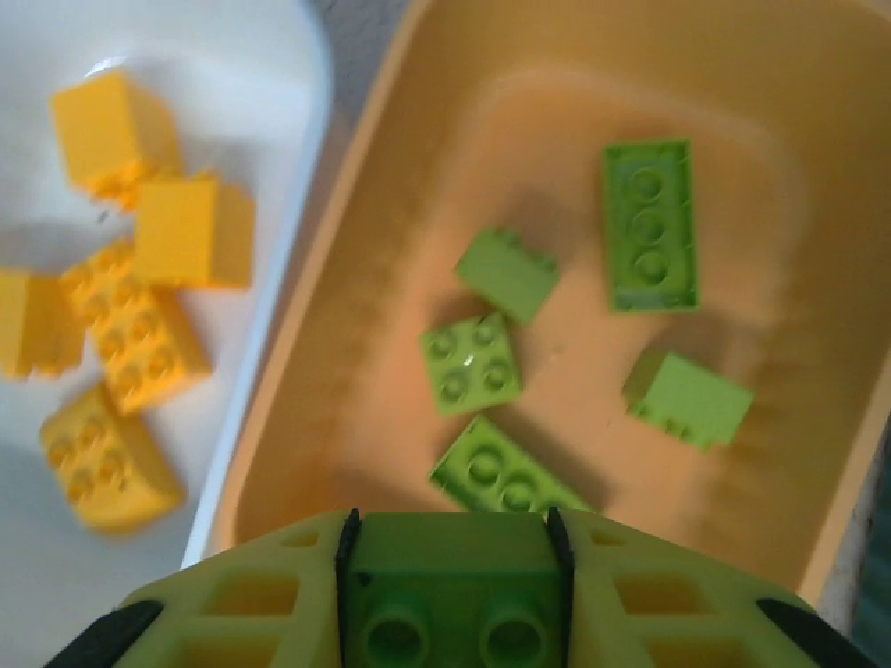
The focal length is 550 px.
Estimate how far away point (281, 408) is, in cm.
16.8
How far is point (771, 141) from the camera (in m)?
0.198
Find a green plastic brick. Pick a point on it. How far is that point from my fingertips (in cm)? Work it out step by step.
Where the fingertips would meet: pixel (455, 541), depth: about 9.3 cm
Green plastic brick: pixel (650, 240), depth: about 20.1 cm
Ahead = object depth - fingertip depth = 20.1 - 9.3 = 10.8 cm
Right of the fingertips: about 7.4 cm
Down from the fingertips: about -7.1 cm
Total distance = sqrt(ahead^2 + right^2 + down^2) = sqrt(10.8^2 + 7.4^2 + (-7.1)^2) = 14.9 cm
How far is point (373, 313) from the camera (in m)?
0.208
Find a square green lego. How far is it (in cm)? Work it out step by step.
Position in the image: (440, 587)
Edges: (341, 590), (567, 590)
Apparent size = 567 - 341 = 226 px
True size: about 2.7 cm
Depth = focal length * true size / apparent size = 550 * 2.7 / 226 = 6.6 cm
